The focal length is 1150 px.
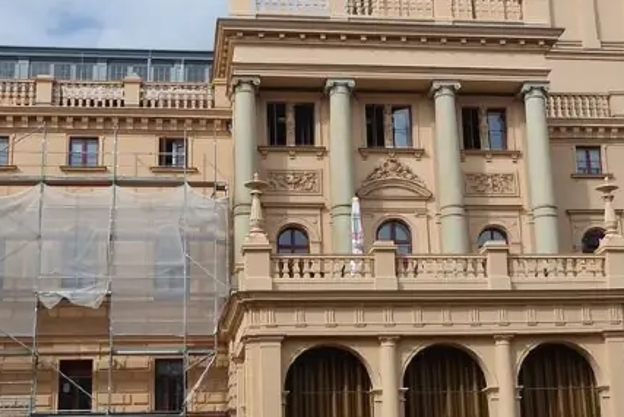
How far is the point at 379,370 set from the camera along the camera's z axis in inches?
1166

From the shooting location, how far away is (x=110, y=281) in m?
37.2

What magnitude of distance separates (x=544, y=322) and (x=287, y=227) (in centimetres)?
1150

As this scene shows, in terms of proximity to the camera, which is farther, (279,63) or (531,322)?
(279,63)

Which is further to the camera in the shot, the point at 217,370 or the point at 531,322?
the point at 217,370

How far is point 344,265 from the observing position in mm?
30717

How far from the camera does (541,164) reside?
39.9 metres

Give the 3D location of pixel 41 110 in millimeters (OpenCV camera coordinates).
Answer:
(-9554, -3467, 40682)

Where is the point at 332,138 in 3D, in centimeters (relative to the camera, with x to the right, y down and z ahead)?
(70, -240, 3927)

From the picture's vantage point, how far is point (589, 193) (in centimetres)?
4247

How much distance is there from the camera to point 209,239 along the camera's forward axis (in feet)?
126

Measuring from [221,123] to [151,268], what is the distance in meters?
6.81

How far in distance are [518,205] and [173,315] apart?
1267cm

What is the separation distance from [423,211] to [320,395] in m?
11.9

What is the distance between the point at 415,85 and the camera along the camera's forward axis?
40345 millimetres

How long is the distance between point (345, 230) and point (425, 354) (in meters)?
8.90

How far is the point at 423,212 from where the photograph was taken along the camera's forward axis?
1572 inches

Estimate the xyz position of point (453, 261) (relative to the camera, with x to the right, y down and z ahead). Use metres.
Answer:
(3.82, 1.41, 30.99)

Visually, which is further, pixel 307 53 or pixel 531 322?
pixel 307 53

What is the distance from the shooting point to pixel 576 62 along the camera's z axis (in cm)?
4982

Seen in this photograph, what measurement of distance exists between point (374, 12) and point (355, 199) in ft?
24.8
